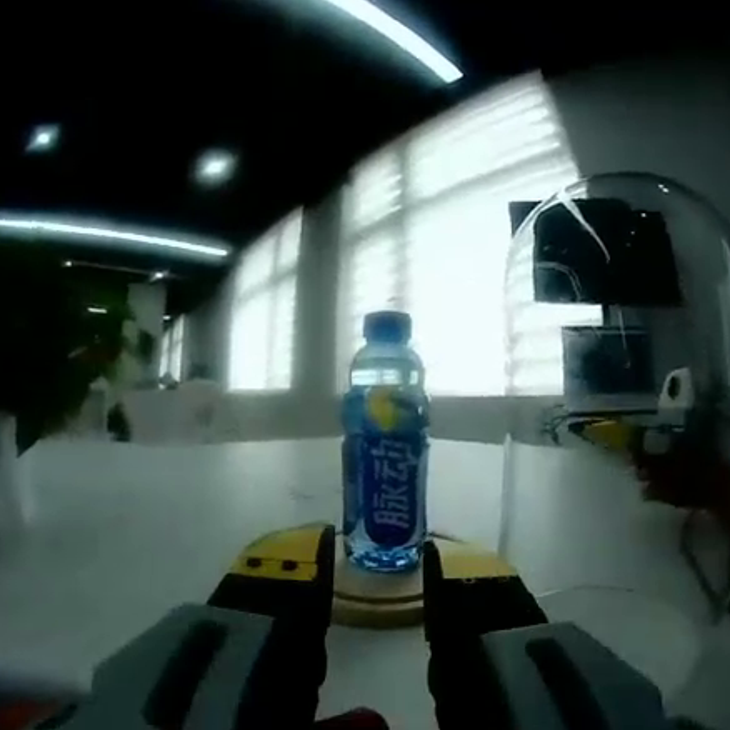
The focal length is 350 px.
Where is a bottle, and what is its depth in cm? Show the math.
Position in the image: (384, 409)
Edges: (344, 441), (427, 441)
Size in pixels = 427 - 344 = 83 px
Physical size ≈ 6.3 cm
Distance from the camera = focal length · physical size / size in pixels = 350 · 6.3 / 83 = 26.6 cm
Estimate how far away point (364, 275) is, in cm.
235.1
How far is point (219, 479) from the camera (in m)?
0.583
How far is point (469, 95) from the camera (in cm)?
180.2
